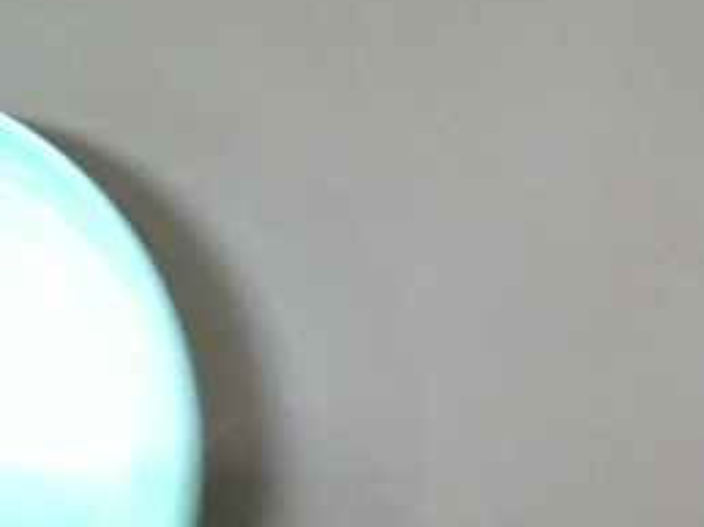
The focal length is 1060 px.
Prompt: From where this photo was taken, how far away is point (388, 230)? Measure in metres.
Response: 0.287 metres

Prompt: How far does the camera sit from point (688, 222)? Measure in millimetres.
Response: 266 millimetres

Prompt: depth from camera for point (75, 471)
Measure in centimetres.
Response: 29.2 centimetres

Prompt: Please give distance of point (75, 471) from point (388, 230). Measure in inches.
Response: 4.1 inches

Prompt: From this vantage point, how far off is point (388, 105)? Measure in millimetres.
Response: 293 millimetres

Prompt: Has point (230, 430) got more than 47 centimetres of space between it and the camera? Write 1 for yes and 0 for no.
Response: 0

